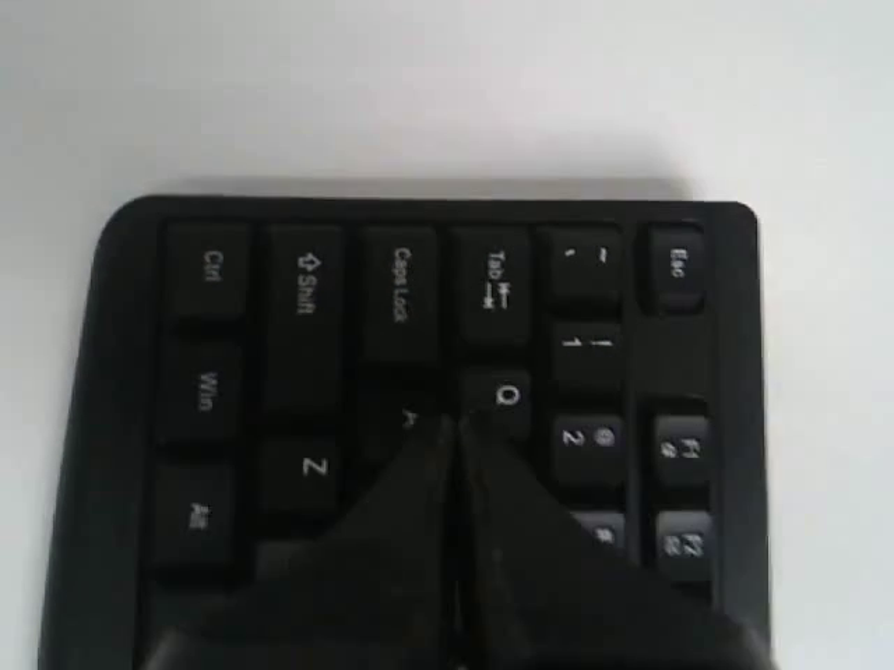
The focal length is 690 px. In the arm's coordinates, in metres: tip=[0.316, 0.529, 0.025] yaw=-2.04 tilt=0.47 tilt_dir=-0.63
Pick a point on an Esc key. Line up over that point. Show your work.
Esc key: at (676, 263)
Where the gripper would land: (437, 473)
Offset right in the image ≈ 0.048 m
Offset up in the image ≈ 0.045 m
Image right, in the arm's axes = (cos(yaw), sin(yaw)) = (cos(-2.04), sin(-2.04)) = (-0.452, -0.892)
Image up, in the arm's axes = (-sin(yaw), cos(yaw)) = (0.892, -0.452)
Move = offset right × image right + offset up × image up = 0.048 × (-0.452, -0.892) + 0.045 × (0.892, -0.452) = (0.018, -0.063) m
Goal = tip + move = (0.316, 0.529) + (0.018, -0.063) = (0.334, 0.466) m
Distance to move = √(0.018² + (-0.063)²) = 0.066 m
Lined up to begin with (within 0.02 m)? 0.066 ≥ 0.02, so no
